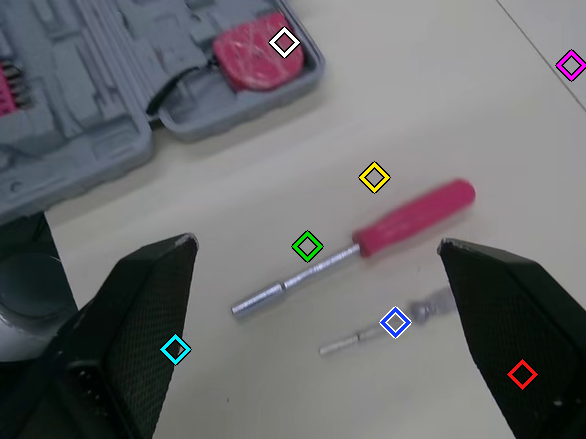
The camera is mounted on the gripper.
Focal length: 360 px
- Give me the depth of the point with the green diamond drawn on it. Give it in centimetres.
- 24 cm.
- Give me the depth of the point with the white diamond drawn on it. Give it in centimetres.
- 25 cm.
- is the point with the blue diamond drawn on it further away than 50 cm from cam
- Nope.
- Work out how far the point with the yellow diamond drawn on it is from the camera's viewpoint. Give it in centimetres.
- 25 cm.
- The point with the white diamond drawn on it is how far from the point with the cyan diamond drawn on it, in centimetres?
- 23 cm.
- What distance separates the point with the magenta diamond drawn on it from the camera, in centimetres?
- 29 cm.
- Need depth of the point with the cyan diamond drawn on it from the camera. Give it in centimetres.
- 8 cm.
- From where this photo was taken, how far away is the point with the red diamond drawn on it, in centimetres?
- 7 cm.
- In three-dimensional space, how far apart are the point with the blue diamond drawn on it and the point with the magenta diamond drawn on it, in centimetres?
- 27 cm.
